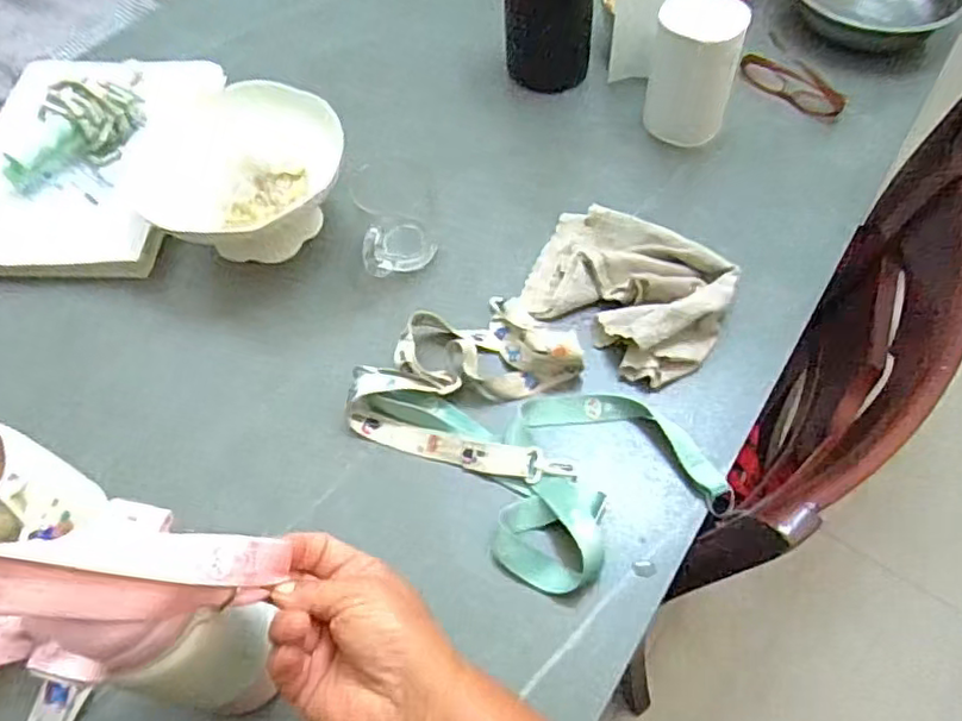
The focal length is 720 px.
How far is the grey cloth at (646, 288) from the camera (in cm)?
66.2
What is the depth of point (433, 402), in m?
0.60
